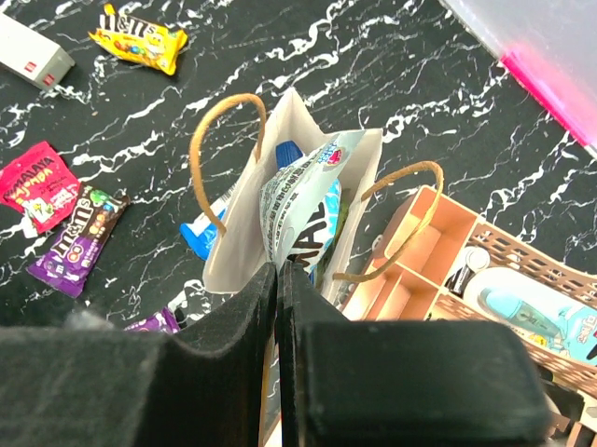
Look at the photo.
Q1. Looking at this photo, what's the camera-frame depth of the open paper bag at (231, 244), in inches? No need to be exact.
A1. It's about 10in away.

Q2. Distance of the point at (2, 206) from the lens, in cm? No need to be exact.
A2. The camera is 44cm from the point at (2, 206).

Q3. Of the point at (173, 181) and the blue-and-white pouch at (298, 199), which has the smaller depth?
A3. The blue-and-white pouch at (298, 199), I think.

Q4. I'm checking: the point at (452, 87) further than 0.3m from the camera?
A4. yes

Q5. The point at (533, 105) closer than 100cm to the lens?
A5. yes

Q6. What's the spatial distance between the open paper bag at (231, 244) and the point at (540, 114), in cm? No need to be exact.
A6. Roughly 45cm.

